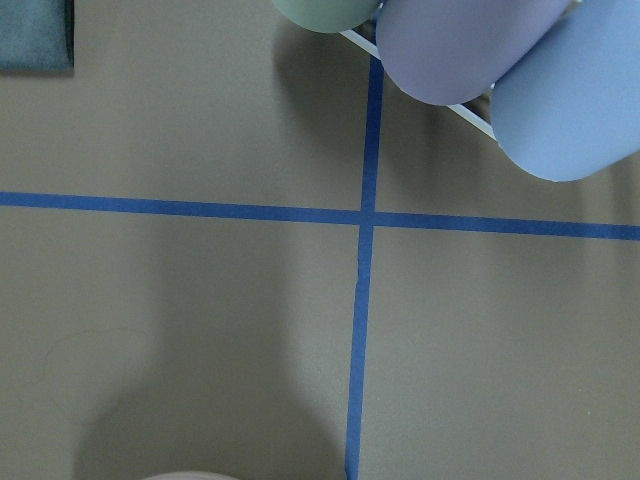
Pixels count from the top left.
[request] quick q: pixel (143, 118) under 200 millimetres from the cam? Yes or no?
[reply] No
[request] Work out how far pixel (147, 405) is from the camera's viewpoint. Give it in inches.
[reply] 13.3 inches
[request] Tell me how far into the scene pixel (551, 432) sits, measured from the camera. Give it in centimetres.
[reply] 32.7 centimetres
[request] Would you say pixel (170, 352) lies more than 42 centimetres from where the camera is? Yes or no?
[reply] No
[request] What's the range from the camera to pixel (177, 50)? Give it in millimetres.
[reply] 329 millimetres
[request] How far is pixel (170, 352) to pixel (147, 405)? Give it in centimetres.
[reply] 4.3 centimetres
